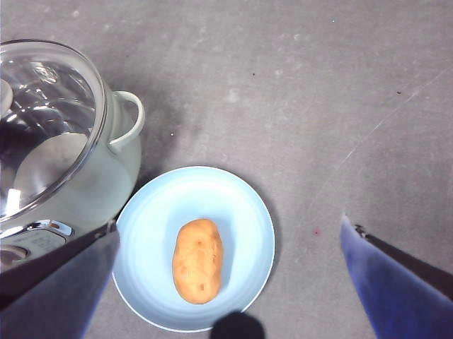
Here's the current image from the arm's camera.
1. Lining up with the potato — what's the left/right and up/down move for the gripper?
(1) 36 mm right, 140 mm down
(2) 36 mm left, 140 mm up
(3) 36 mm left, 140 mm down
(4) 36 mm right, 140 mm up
3
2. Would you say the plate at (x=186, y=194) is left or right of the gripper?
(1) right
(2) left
2
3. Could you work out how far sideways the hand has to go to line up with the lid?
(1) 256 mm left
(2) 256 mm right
1
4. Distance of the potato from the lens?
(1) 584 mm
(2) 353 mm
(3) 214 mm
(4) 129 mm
2
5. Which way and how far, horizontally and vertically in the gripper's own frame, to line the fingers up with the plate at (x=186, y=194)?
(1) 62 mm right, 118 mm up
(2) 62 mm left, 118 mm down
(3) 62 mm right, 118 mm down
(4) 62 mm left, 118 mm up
2
